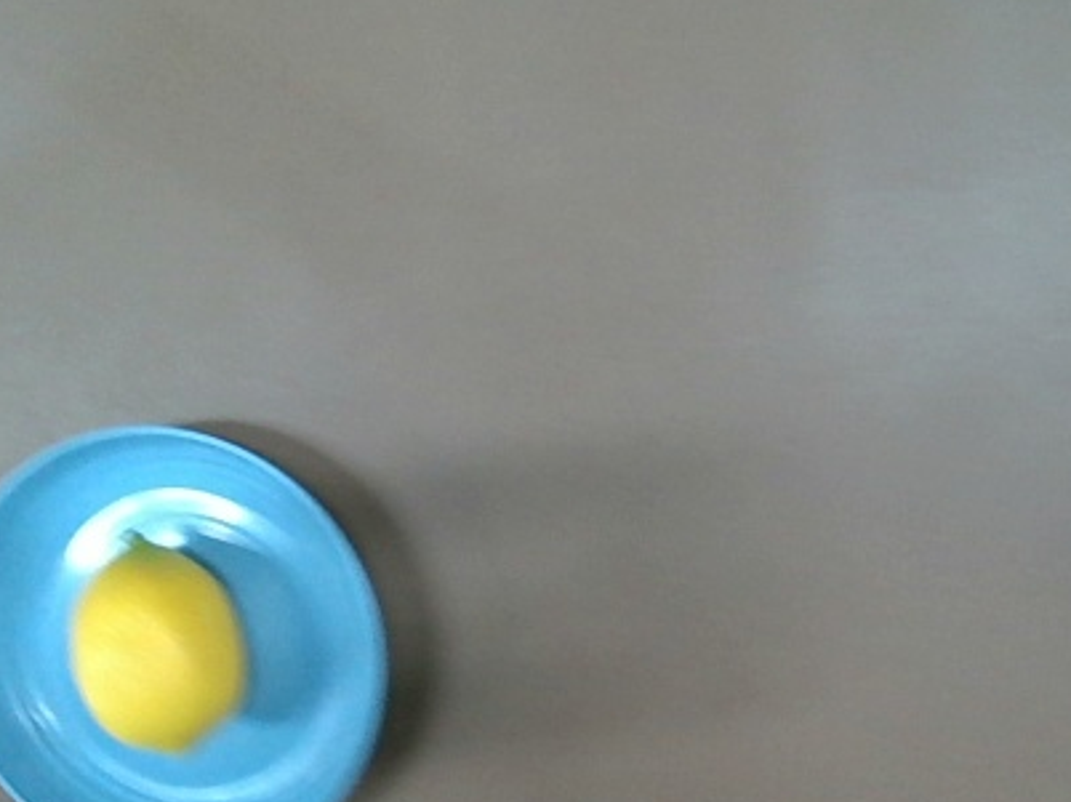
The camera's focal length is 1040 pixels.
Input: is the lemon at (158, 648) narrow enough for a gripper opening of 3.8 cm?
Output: No
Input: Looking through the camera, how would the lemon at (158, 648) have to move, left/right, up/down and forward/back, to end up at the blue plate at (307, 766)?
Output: Right 3.8 cm, down 5.8 cm and forward 5.5 cm
